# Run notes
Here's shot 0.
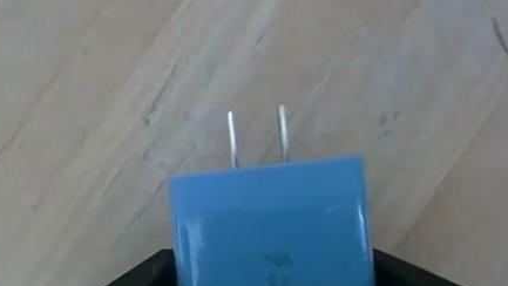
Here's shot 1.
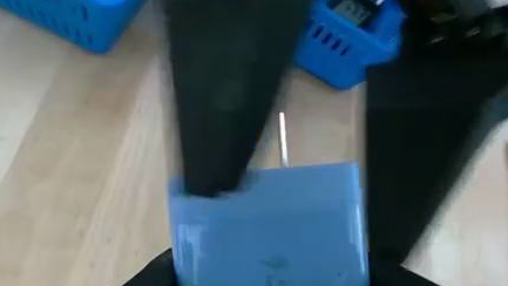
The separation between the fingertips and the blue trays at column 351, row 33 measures 17 cm.
